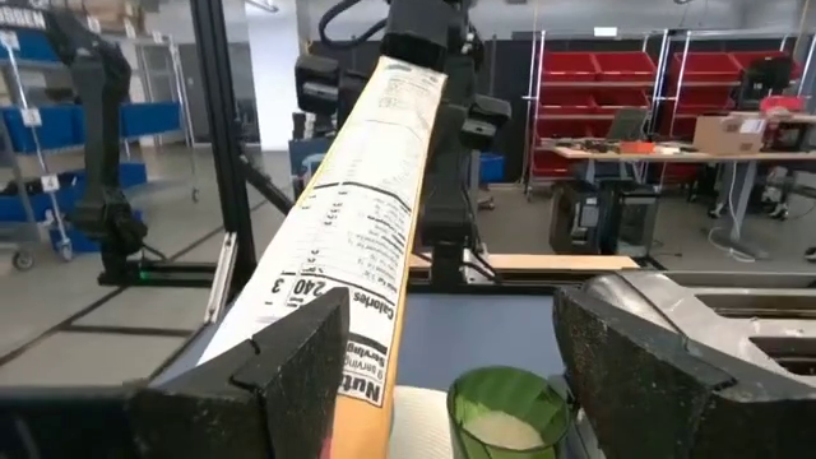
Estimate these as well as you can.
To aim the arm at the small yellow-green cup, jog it 3 inches right and 7 inches down.
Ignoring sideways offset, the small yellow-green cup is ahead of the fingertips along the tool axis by 7 inches.
